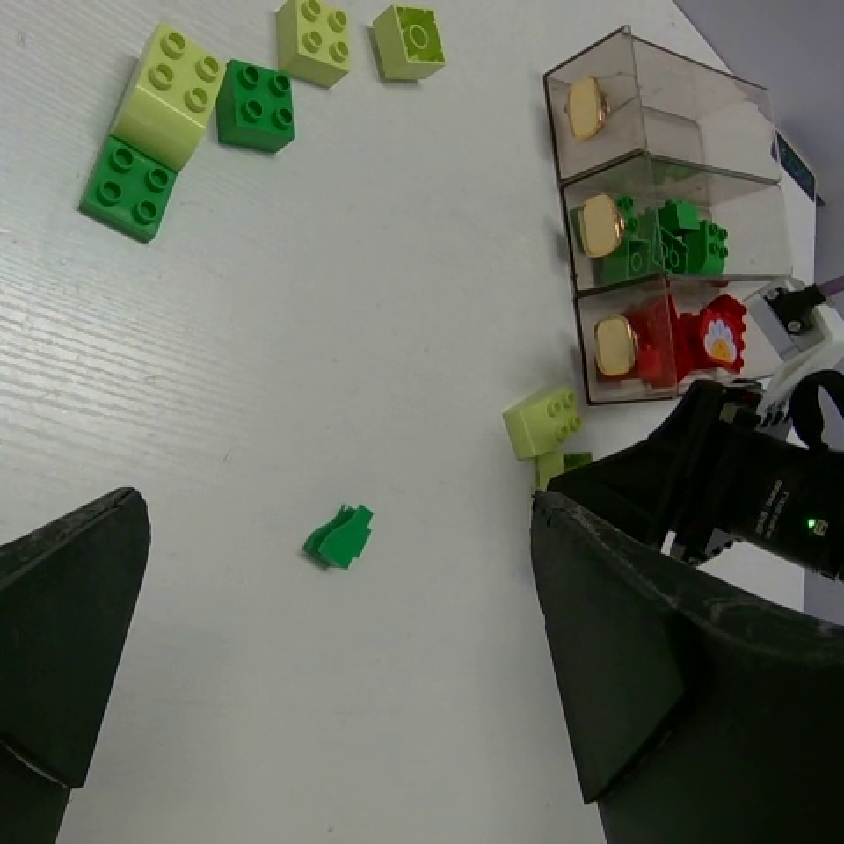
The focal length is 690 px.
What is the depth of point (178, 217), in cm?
31.1
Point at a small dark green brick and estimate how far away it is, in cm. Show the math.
Pixel: (130, 185)
Edge pixels: (111, 226), (145, 157)
Apparent size = √((145 - 111)² + (226 - 157)²) = 77 px
Actual size ≈ 3.4 cm
Depth = focal length · actual size / apparent size = 690 · 3.4 / 77 = 30.5 cm
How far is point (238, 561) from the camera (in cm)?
31.9
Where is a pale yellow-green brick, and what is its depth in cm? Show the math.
Pixel: (166, 109)
Edge pixels: (146, 153), (196, 44)
Apparent size = √((196 - 146)² + (153 - 44)²) = 120 px
Actual size ≈ 5.0 cm
Depth = focal length · actual size / apparent size = 690 · 5.0 / 120 = 28.8 cm
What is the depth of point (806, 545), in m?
0.313
